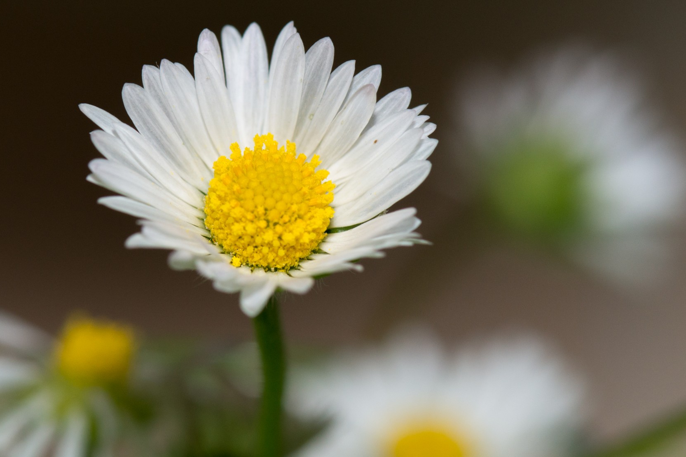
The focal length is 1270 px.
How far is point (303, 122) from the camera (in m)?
0.08
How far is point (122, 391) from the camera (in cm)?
9.3
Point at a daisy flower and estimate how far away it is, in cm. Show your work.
Position in the image: (264, 164)
Opposite edges: (93, 161), (429, 171)
Size in pixels = sqrt((429 - 93)^2 + (171 - 161)^2) = 336 px
Actual size ≈ 2.0 cm
Distance from the camera = focal length * actual size / size in pixels = 1270 * 2.0 / 336 = 7.6 cm
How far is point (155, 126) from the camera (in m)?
0.07
